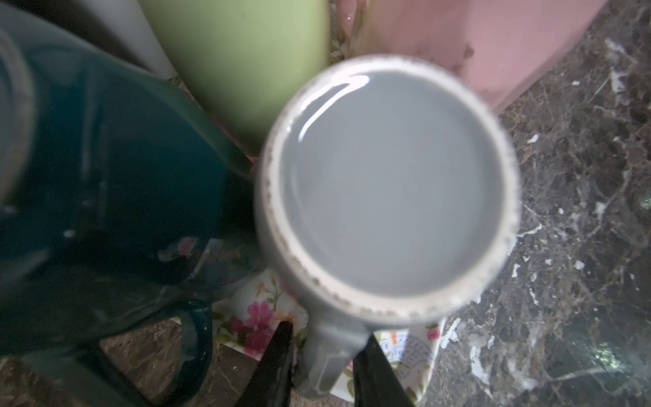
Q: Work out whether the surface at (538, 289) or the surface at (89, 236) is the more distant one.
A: surface at (538, 289)
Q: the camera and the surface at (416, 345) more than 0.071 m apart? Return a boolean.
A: True
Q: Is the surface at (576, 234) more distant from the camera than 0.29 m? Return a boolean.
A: False
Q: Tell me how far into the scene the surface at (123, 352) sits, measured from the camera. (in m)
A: 0.14
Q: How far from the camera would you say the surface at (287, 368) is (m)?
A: 0.08
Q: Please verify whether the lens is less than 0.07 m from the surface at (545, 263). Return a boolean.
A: False
